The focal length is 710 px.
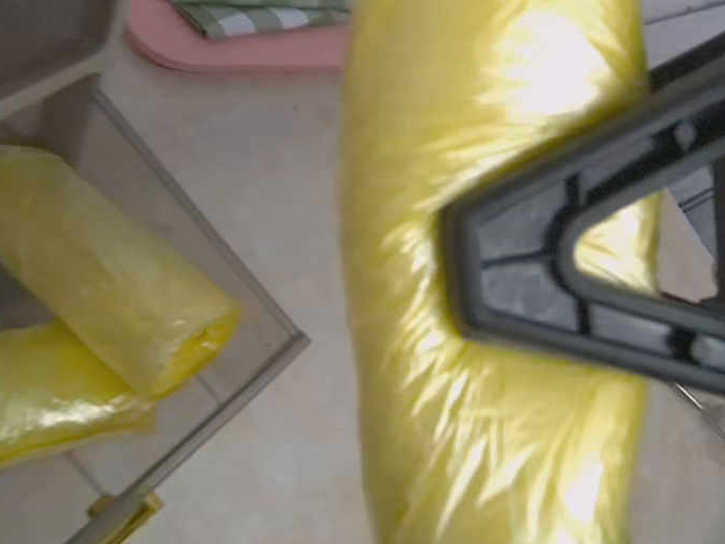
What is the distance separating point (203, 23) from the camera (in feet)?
1.60

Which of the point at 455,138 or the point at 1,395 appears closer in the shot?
the point at 455,138

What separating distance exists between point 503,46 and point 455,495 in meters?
0.05

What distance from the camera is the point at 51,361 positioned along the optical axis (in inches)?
9.86

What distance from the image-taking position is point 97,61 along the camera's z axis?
0.26 meters

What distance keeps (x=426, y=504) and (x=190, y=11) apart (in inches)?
18.02

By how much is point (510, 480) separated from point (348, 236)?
0.115 feet

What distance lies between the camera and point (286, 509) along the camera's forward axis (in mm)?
388

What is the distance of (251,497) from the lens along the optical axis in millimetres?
382

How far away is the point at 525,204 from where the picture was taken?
0.275 ft

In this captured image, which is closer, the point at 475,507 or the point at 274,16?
the point at 475,507

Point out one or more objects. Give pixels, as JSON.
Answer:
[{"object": "open drawer", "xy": [279, 343]}]

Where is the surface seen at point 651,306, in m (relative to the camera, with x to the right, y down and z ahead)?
(0.035, 0.004, 0.083)

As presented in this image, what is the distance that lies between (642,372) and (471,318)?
0.02 metres

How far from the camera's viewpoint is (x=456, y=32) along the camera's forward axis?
90 mm

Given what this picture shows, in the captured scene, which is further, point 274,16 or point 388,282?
point 274,16

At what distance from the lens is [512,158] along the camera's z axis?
0.09 m

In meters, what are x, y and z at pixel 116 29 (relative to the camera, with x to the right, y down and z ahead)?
(-0.084, -0.080, 0.257)
